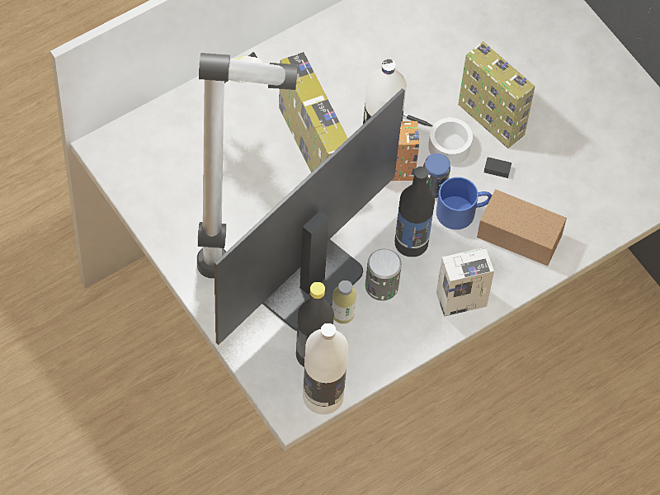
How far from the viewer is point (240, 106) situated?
16.528 feet

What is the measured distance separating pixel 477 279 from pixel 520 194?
1.161 ft

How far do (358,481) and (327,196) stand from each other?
1.023m

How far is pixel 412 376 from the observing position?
17.985 feet

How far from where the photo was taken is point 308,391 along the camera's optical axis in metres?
4.603

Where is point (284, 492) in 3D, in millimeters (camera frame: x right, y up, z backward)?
(-111, -597, -5316)

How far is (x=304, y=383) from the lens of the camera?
15.089 feet

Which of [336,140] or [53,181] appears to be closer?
[336,140]

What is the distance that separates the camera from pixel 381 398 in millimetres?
5449

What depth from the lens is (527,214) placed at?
4.833m

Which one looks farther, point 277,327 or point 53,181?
point 53,181

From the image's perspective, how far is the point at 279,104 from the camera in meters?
5.022

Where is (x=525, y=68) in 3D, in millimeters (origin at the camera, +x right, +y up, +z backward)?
(457, 418, -5116)

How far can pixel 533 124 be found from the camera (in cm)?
504.1

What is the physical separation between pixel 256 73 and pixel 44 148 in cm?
146.9

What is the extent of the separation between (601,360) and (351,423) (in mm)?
662
